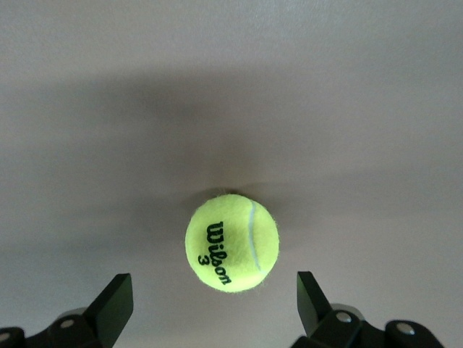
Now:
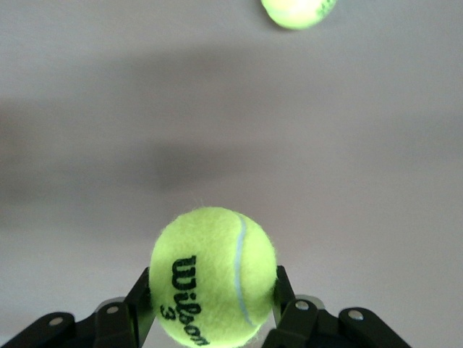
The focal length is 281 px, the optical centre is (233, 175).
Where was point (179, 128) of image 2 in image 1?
[47, 56]
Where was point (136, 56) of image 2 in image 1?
out of view
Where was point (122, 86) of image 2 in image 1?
out of view
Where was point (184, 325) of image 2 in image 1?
moved
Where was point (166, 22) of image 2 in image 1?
out of view
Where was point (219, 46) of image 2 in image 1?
out of view
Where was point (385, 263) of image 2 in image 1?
[414, 286]
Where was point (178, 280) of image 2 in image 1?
moved
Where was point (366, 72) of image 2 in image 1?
out of view
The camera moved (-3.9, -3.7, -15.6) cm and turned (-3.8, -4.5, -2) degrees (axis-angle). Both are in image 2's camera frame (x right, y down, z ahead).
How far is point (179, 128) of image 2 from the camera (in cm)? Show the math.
Match in image 1: (47, 56)
Lens distortion: small
With the camera's turn undone = (47, 56) rotated by (3.8, 4.5, 2) degrees = (77, 34)
Shift in x = 77 - 179 = -102 px
Pixels from centre = 77 - 233 = -156 px
Depth = (focal length · move right - pixels from centre · move ahead) / shift = (281 · (-3.9) - (-156) · (-15.6)) / (-102) = (-1095.9 - 2433.6) / (-102) = -3529.5 / (-102) = 34.6 cm
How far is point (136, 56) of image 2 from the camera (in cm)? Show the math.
Match in image 1: out of view, so can't triangulate
Estimated depth ≈ 30.4 cm
